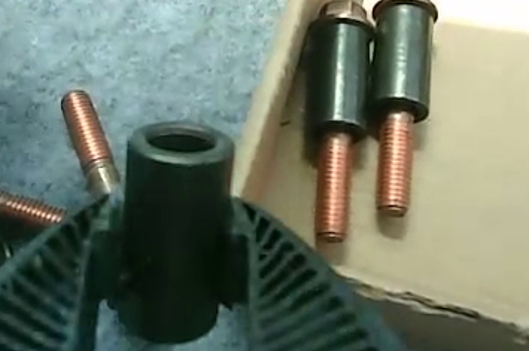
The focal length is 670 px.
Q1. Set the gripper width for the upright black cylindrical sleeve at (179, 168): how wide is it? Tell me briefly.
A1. roughly 1.9cm

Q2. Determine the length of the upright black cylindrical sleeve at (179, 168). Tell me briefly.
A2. It's 3.8cm long.

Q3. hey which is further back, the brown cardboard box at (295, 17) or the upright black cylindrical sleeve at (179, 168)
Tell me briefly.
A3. The brown cardboard box is the farther one.

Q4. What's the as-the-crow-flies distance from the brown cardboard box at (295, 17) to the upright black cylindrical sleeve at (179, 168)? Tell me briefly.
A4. 7.5cm or so.

